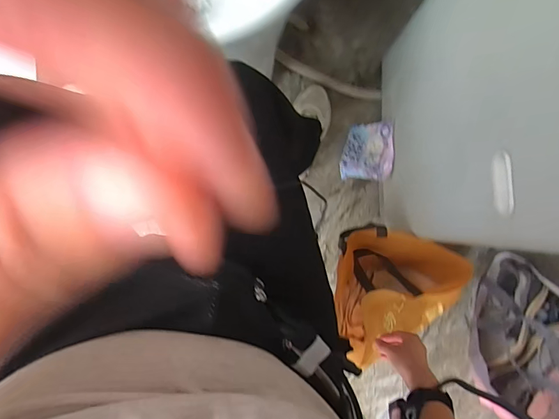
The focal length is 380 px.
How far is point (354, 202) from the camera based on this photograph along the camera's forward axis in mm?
1067

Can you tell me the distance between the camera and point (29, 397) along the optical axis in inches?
10.01

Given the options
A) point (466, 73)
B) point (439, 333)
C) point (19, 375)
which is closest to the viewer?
point (19, 375)

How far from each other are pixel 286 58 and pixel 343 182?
37.1cm

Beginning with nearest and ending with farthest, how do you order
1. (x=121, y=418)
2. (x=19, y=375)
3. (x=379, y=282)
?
(x=121, y=418)
(x=19, y=375)
(x=379, y=282)

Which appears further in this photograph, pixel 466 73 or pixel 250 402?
pixel 466 73

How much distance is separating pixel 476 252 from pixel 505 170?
672mm

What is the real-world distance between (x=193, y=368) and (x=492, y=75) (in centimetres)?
58.3

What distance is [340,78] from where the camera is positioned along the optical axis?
1057 millimetres

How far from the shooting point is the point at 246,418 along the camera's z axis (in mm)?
213

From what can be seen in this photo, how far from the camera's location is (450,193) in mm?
689

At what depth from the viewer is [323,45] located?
1056mm

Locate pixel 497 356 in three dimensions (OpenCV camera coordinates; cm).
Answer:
(54.8, 37.0, 92.8)

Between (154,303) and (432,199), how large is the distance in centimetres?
61.9

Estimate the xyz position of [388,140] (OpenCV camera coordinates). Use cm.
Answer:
(26.9, -16.9, 92.4)

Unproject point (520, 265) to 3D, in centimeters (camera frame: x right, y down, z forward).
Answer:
(62.7, 14.5, 95.5)

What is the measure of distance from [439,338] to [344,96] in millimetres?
731

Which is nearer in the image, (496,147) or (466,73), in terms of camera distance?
(496,147)

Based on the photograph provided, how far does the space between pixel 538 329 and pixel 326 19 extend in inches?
37.89

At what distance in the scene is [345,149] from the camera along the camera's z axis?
3.384 ft

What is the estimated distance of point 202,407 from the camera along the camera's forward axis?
0.214m

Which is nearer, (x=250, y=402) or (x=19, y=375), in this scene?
(x=250, y=402)

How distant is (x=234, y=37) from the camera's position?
590 mm
